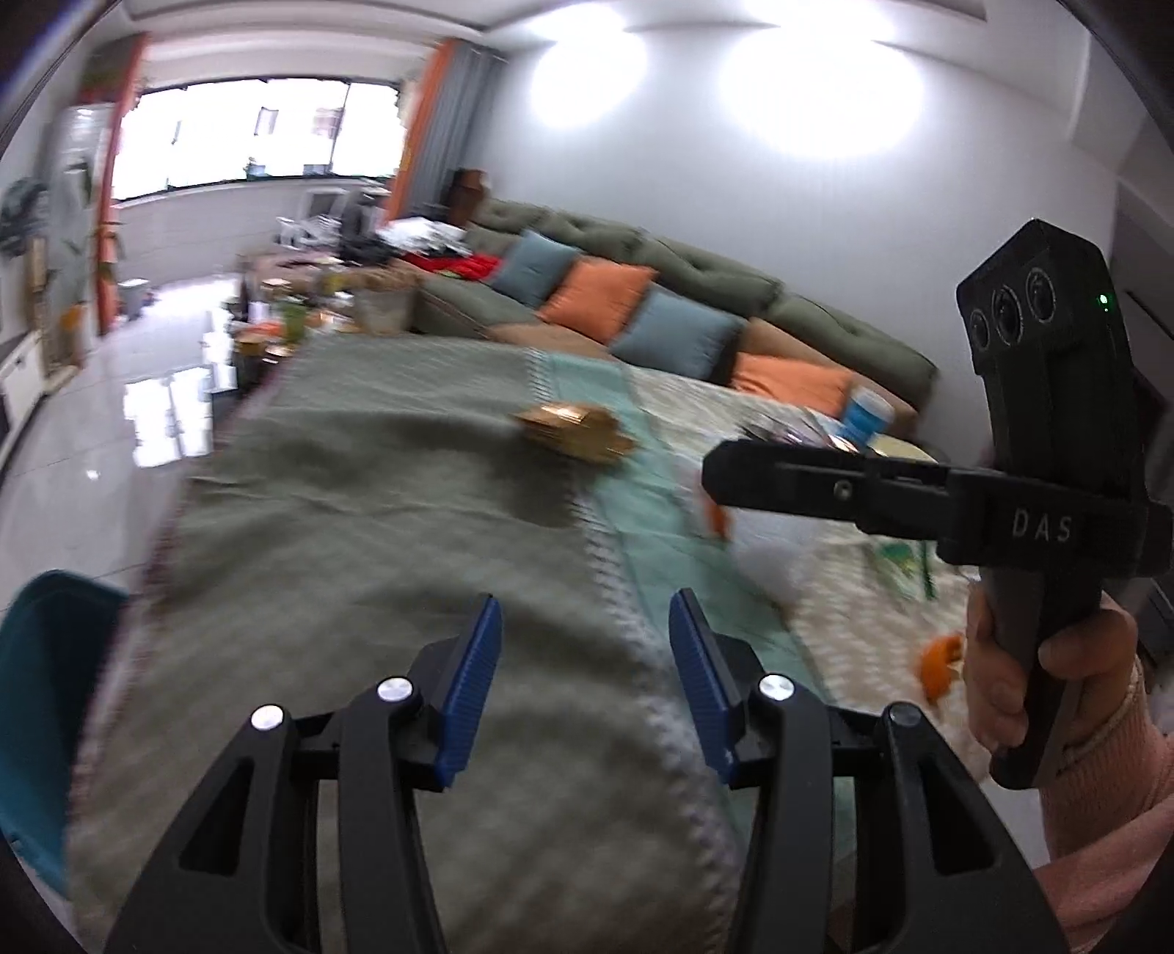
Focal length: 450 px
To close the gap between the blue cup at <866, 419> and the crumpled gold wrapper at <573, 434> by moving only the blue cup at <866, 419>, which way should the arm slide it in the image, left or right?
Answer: Left.
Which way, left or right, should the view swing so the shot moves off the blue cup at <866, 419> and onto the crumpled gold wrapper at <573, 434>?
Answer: Left.
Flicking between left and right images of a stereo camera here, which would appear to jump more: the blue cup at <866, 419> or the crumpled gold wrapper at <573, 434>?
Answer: The crumpled gold wrapper.
